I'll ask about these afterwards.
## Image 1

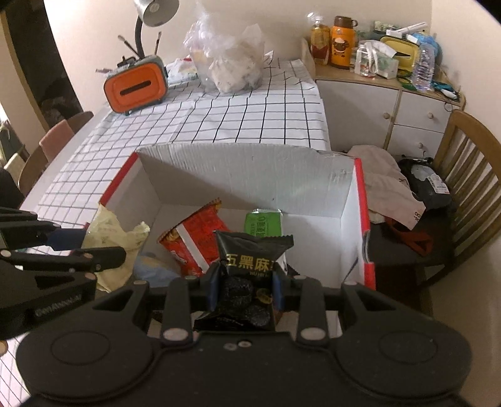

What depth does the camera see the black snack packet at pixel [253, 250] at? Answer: 13.5 cm
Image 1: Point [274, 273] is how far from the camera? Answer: 11.8 cm
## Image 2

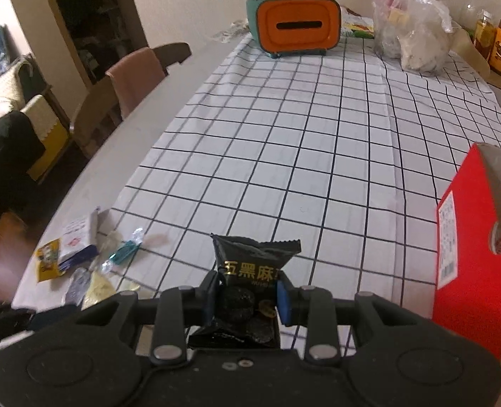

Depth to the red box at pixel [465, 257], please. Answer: 16.5 cm
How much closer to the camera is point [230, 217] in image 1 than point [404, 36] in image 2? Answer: 8.8 cm
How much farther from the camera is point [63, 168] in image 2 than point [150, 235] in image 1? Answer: 126.7 cm
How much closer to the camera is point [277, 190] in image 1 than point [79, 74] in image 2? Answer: 130.9 cm
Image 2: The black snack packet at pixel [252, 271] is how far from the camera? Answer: 12.8 cm
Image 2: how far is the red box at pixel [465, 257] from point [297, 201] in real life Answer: 18.8 cm
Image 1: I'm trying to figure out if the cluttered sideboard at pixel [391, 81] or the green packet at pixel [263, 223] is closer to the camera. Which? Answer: the green packet
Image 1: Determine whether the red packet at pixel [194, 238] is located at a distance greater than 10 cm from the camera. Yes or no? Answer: yes
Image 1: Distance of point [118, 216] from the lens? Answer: 25.6 cm
